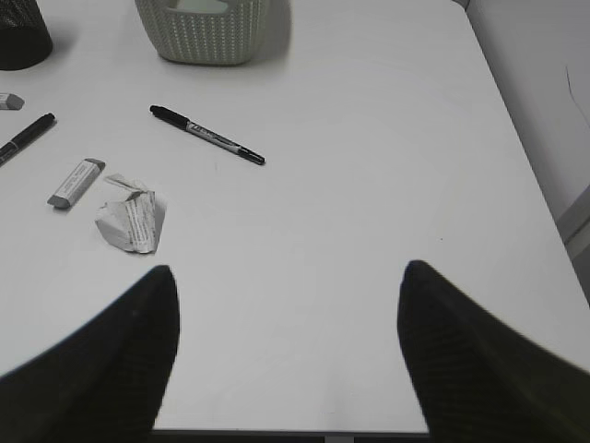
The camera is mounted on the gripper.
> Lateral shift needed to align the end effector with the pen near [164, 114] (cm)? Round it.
13 cm left
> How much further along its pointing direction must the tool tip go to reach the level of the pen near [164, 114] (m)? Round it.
0.37 m
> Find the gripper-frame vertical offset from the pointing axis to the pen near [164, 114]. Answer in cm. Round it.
4 cm down
